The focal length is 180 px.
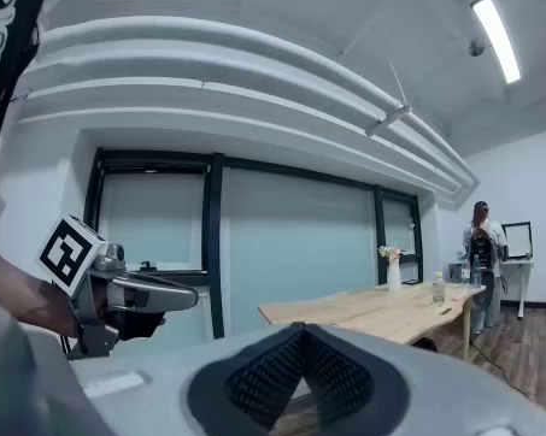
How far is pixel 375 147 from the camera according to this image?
64.51 inches

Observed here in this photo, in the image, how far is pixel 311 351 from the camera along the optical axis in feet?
0.287

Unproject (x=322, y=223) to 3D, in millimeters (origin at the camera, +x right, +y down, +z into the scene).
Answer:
(486, 50, 1745)

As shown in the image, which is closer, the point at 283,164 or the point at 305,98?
the point at 305,98

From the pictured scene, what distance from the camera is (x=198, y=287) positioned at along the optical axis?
1.232 meters

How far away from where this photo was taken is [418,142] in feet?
4.919

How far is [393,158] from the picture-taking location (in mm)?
1778

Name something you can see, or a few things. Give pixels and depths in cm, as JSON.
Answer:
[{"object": "table", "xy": [394, 307], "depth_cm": 75.8}, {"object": "vase", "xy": [394, 272], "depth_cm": 111.8}]

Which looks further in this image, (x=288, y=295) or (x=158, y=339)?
(x=288, y=295)

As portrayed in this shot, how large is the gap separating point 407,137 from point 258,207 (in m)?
1.586

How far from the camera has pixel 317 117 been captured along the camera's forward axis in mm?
1325

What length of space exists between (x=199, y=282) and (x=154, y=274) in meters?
0.321

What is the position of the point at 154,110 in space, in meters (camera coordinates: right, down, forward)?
(-0.805, -0.724, 1.054)

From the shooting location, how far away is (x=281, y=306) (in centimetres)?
100.4

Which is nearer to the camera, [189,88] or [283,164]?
[189,88]

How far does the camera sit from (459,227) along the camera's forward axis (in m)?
2.389

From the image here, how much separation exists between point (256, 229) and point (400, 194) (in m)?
2.131

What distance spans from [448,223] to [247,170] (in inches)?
130.07
